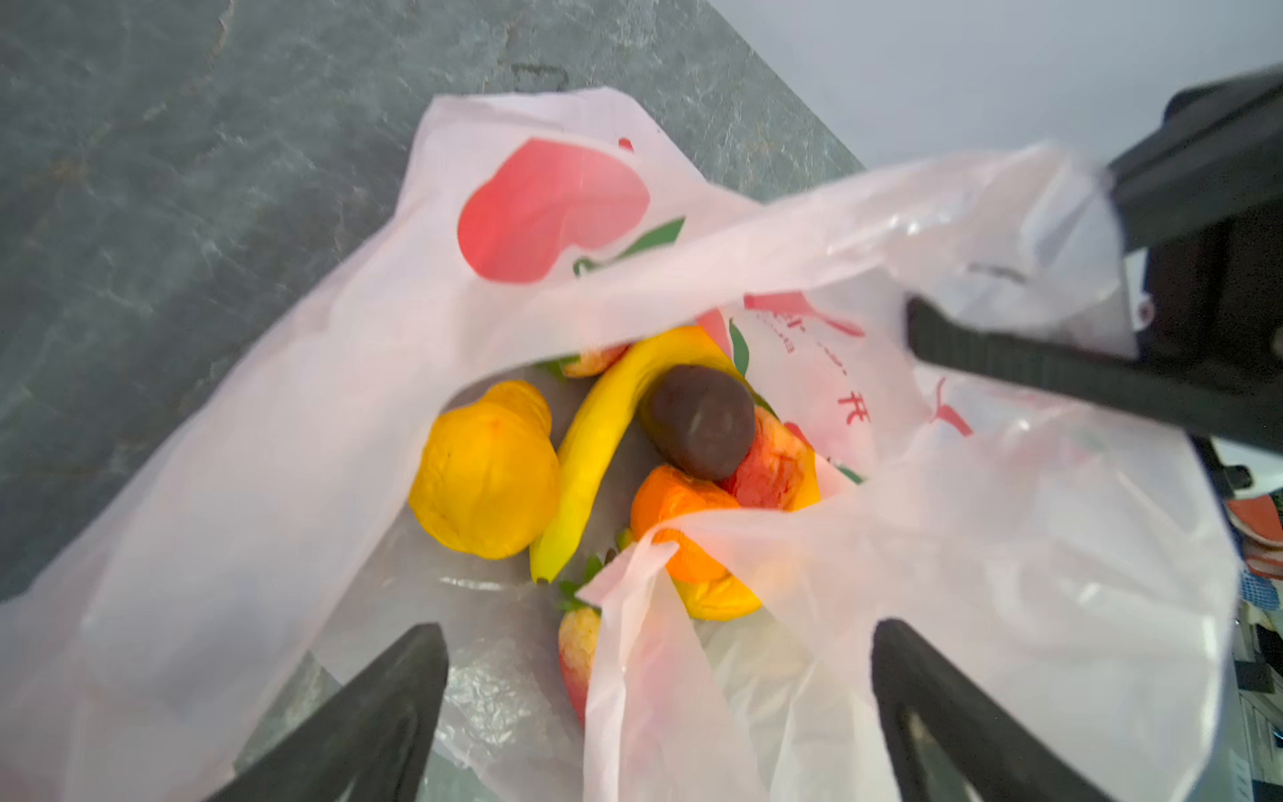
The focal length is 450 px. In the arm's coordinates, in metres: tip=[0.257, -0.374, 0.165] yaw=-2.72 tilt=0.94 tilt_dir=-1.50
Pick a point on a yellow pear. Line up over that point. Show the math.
Yellow pear: pixel (486, 472)
Spot straight below the gripper: (522, 620)
Error right in the picture ≈ -0.029 m
Error up in the picture ≈ 0.049 m
Picture right, in the arm's axes = (cos(yaw), sin(yaw)) = (cos(-2.72), sin(-2.72)) = (-0.912, -0.409)
Picture up, in the arm's axes = (-sin(yaw), cos(yaw)) = (0.409, -0.912)
Move = error right × picture right + error up × picture up = -0.029 × (-0.912, -0.409) + 0.049 × (0.409, -0.912) = (0.046, -0.033) m
Goal = tip + move = (0.257, -0.374) + (0.046, -0.033) = (0.303, -0.407) m
Distance to move = √(0.046² + (-0.033)²) = 0.057 m
Lined up before the move (within 0.02 m)? 0.057 ≥ 0.02, so no
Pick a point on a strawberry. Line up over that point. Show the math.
Strawberry: pixel (580, 652)
Spot straight below the gripper: (522, 620)
Error right in the picture ≈ 0.021 m
Error up in the picture ≈ -0.012 m
Picture right, in the arm's axes = (cos(yaw), sin(yaw)) = (cos(-2.72), sin(-2.72)) = (-0.912, -0.409)
Picture up, in the arm's axes = (-sin(yaw), cos(yaw)) = (0.409, -0.912)
Move = error right × picture right + error up × picture up = 0.021 × (-0.912, -0.409) + (-0.012) × (0.409, -0.912) = (-0.024, 0.002) m
Goal = tip + move = (0.257, -0.374) + (-0.024, 0.002) = (0.233, -0.372) m
Distance to move = √((-0.024)² + 0.002²) = 0.024 m
Lined up before the move (within 0.02 m)? 0.024 ≥ 0.02, so no
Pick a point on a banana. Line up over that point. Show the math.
Banana: pixel (603, 430)
Spot straight below the gripper: (522, 620)
Error right in the picture ≈ 0.025 m
Error up in the picture ≈ 0.081 m
Picture right, in the arm's axes = (cos(yaw), sin(yaw)) = (cos(-2.72), sin(-2.72)) = (-0.912, -0.409)
Picture up, in the arm's axes = (-sin(yaw), cos(yaw)) = (0.409, -0.912)
Move = error right × picture right + error up × picture up = 0.025 × (-0.912, -0.409) + 0.081 × (0.409, -0.912) = (0.010, -0.084) m
Goal = tip + move = (0.257, -0.374) + (0.010, -0.084) = (0.267, -0.458) m
Distance to move = √(0.010² + (-0.084)²) = 0.085 m
Lined up before the move (within 0.02 m)? 0.085 ≥ 0.02, so no
